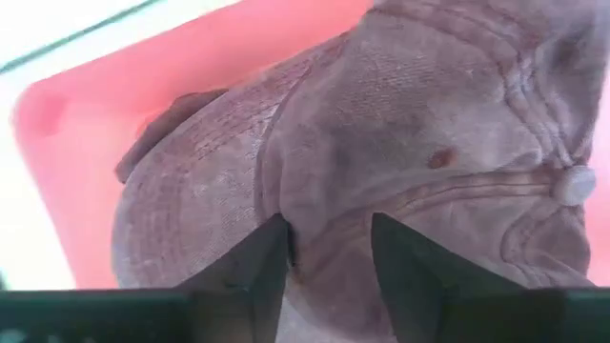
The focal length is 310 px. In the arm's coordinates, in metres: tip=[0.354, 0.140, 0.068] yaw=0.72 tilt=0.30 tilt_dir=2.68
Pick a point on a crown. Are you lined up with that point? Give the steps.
Crown: pixel (329, 205)
Where the gripper would land: (332, 225)
Error right in the picture ≈ -0.001 m
Error up in the picture ≈ 0.010 m
Picture right, in the arm's axes = (cos(yaw), sin(yaw)) = (cos(0.72), sin(0.72)) = (0.752, 0.659)
Picture up, in the arm's axes = (-sin(yaw), cos(yaw)) = (-0.659, 0.752)
Move = error right * picture right + error up * picture up = -0.001 * (0.752, 0.659) + 0.010 * (-0.659, 0.752) = (-0.007, 0.007) m
Target = tip + move = (0.354, 0.140) + (-0.007, 0.007) = (0.347, 0.147) m
Length of the move = sqrt((-0.007)^2 + 0.007^2) = 0.010 m
Lined up (within 0.02 m)? 0.010 < 0.02, so yes
